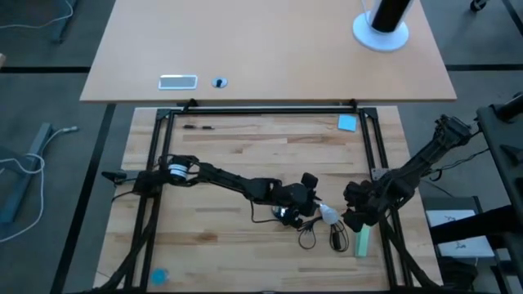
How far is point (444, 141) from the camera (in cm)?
69.8
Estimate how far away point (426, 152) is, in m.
0.70
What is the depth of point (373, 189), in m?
0.88
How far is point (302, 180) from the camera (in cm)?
88.3
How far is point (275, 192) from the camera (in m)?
0.79
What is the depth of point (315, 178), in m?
0.86
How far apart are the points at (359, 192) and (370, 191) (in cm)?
3.4
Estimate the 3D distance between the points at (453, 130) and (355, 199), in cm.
34.3
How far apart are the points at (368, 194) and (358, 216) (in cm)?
7.7
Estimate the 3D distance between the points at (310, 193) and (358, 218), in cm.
16.6
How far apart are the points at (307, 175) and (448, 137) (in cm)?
40.6
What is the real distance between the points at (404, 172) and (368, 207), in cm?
13.2
